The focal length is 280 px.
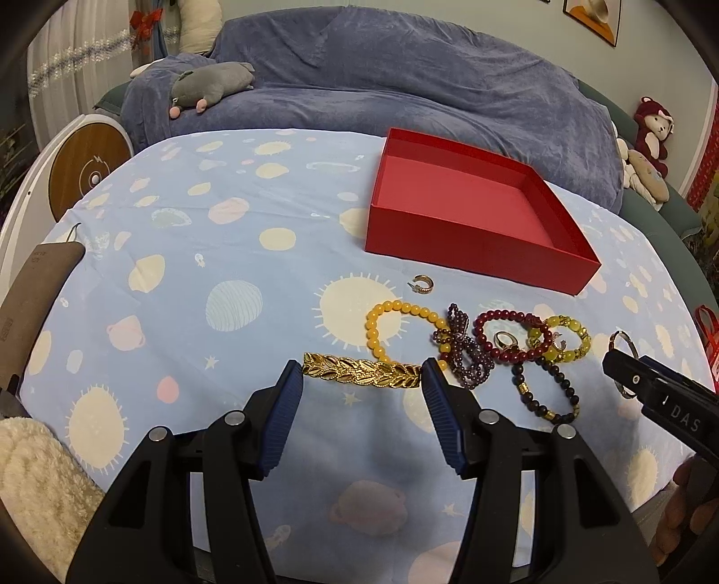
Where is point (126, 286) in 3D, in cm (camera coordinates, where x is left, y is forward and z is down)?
(21.3, 18.6, -0.5)

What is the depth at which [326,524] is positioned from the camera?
4.16 inches

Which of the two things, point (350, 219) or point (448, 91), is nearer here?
point (350, 219)

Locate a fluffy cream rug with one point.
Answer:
(41, 485)

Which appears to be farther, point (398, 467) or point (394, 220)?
point (394, 220)

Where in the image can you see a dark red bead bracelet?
[508, 337]

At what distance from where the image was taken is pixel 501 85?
3.009ft

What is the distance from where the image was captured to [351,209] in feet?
0.935

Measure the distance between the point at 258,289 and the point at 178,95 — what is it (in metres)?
1.120

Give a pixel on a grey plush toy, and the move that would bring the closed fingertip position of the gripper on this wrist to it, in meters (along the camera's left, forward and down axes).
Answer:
(211, 86), offset (0.574, 0.603, -0.833)

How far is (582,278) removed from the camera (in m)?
0.215

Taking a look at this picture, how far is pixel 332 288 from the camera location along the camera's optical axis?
0.212 metres

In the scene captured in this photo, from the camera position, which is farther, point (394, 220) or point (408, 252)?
point (408, 252)

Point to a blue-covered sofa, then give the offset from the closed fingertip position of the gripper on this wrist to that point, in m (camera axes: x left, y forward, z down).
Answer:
[405, 90], offset (-0.199, 0.845, -0.925)

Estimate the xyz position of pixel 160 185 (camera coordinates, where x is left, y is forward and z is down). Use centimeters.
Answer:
(29.0, 30.4, -15.5)

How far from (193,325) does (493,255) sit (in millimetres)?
248

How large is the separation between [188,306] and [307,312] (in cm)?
9.6

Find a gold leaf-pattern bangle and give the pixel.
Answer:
[360, 371]

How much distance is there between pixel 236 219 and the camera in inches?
10.12

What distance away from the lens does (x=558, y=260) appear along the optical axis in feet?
0.679

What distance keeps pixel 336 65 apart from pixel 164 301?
1310 mm

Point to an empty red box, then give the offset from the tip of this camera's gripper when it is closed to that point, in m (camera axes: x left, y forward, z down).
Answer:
(472, 245), offset (-0.094, 0.085, -0.074)

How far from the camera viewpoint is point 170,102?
2.345 ft
